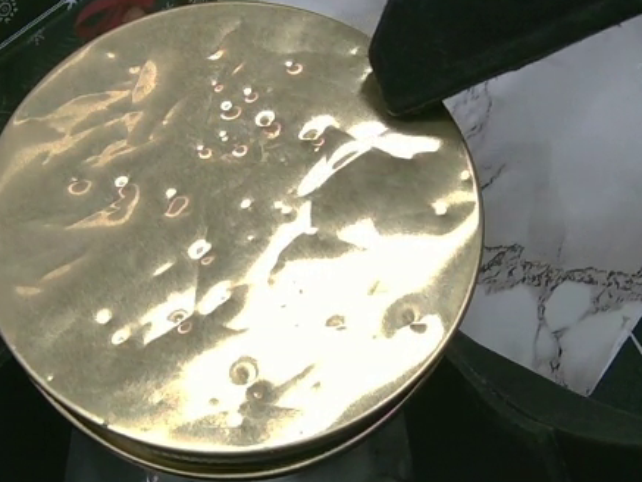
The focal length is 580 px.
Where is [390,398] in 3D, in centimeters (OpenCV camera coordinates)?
(0.9, 2.2, 8.1)

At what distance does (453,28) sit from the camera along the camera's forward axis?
0.09 m

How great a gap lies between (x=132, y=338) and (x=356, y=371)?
32 mm

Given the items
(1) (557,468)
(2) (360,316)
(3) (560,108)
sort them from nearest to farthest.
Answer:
(1) (557,468) < (2) (360,316) < (3) (560,108)

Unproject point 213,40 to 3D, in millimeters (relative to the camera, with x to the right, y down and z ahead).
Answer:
(-20, -37, 104)

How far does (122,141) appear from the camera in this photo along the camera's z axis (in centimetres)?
9.4

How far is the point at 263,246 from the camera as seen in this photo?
88 mm

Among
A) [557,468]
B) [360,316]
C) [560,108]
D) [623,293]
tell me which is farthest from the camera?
[560,108]

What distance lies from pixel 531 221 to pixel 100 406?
0.448ft

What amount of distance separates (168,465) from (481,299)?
0.10 meters

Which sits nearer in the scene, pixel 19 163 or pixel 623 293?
pixel 19 163

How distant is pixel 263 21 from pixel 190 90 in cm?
2.1

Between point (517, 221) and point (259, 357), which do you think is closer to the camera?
point (259, 357)

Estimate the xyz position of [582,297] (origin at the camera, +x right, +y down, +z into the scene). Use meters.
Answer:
(0.072, 0.016, 0.164)

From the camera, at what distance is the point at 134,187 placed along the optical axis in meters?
0.09

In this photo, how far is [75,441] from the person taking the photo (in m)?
0.11

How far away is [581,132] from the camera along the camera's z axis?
19.0 cm

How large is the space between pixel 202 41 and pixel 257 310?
0.05 meters

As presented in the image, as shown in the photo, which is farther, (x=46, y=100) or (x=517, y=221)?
(x=517, y=221)

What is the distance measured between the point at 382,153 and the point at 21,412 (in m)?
0.07

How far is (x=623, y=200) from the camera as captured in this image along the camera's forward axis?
0.590 feet

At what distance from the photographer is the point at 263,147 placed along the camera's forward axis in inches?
3.76

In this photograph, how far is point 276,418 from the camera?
0.256 feet
